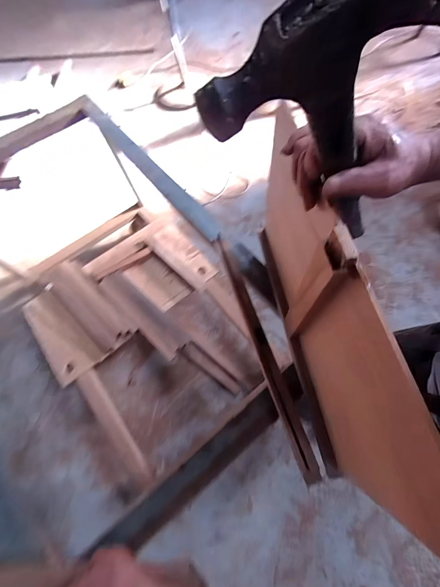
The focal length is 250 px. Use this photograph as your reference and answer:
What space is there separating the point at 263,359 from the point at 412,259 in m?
1.283

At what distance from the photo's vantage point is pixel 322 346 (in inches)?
14.06

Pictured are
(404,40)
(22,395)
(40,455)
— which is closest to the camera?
(40,455)

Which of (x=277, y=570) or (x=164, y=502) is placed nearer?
(x=164, y=502)

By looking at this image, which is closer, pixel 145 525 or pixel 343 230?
pixel 343 230

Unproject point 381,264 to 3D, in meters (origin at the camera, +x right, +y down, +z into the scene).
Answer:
(0.837, -0.148, 1.317)

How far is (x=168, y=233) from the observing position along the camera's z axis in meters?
1.250

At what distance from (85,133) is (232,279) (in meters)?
1.527

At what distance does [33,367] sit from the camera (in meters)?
1.374

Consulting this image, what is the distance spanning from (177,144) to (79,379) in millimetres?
1552

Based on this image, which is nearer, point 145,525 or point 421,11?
point 421,11

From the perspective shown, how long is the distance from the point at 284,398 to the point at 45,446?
123.0cm

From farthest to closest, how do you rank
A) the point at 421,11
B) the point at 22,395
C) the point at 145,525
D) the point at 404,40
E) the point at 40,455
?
the point at 404,40 → the point at 22,395 → the point at 40,455 → the point at 145,525 → the point at 421,11

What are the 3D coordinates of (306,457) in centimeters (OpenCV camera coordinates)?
(14.3, 27.1, 42.0)

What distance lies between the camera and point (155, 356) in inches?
49.65

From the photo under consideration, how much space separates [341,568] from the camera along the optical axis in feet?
2.912

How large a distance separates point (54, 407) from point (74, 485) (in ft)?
1.097

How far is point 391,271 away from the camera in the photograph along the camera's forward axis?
130.1 centimetres

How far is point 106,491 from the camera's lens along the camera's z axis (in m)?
1.060

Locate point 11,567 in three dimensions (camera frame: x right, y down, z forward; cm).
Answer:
(-30.5, 40.0, 37.1)

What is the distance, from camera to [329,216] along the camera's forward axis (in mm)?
252

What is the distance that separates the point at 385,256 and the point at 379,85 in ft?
4.934

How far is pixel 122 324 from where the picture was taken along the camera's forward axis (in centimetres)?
103.9
